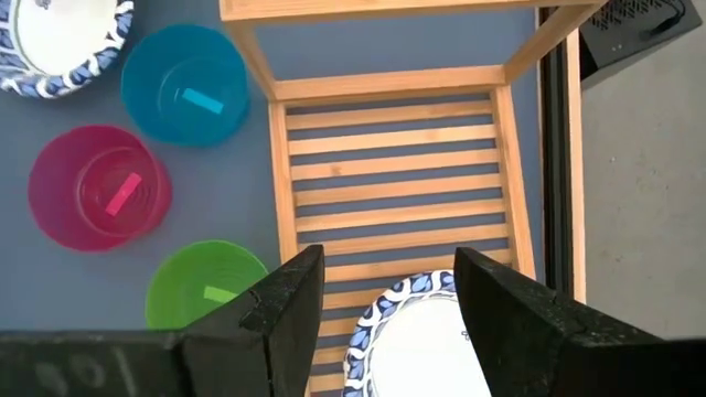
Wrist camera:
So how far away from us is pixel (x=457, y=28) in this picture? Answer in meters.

About 0.395 meters.

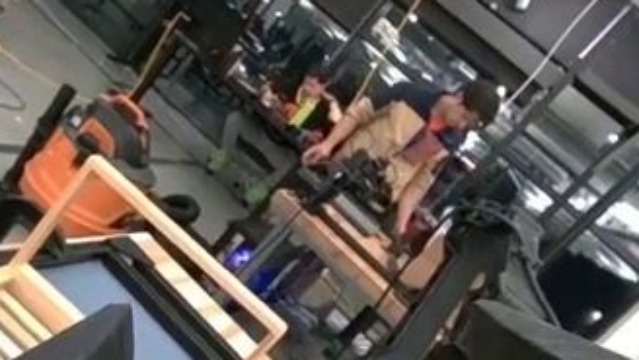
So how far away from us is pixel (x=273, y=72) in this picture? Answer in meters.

About 4.817 meters.

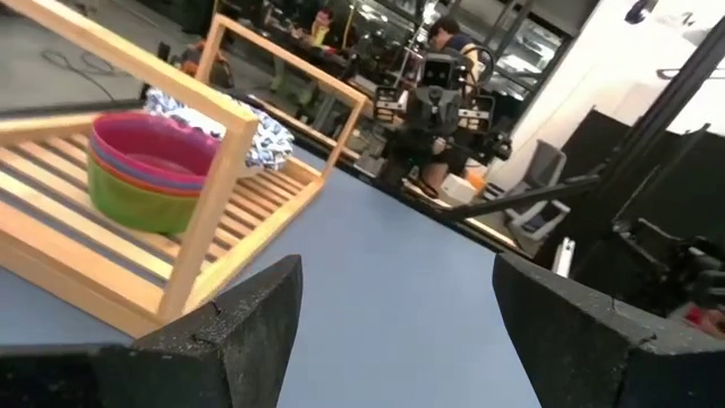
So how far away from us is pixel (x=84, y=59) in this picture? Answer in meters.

About 3.267 meters.

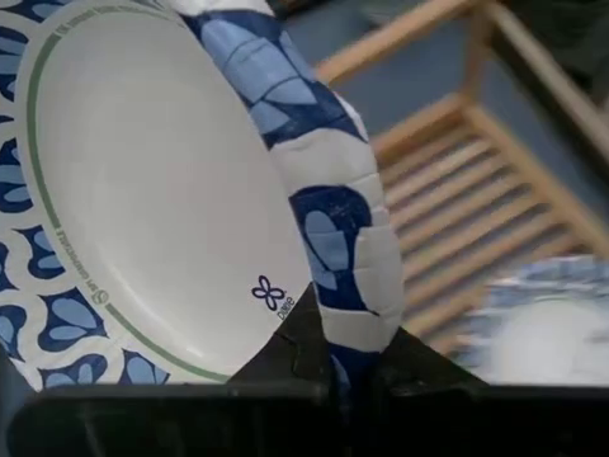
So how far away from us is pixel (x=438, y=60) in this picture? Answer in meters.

About 0.524 meters.

